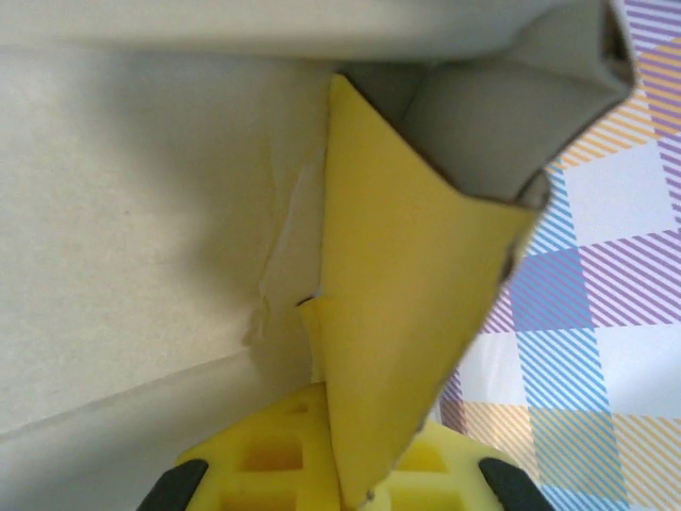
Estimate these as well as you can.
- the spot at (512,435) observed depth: 51cm
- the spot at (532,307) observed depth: 49cm
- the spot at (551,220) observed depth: 48cm
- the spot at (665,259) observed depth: 40cm
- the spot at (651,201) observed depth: 40cm
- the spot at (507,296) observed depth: 52cm
